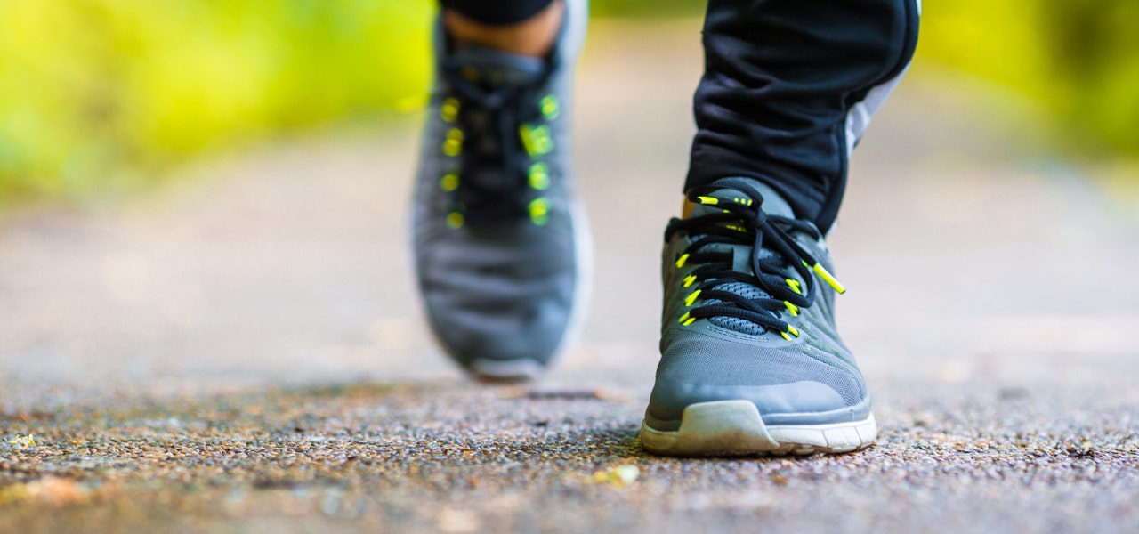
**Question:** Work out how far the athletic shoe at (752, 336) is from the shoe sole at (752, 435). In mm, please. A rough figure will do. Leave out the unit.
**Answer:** 59

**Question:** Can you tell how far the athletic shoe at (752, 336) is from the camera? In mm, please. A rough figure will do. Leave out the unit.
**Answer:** 721

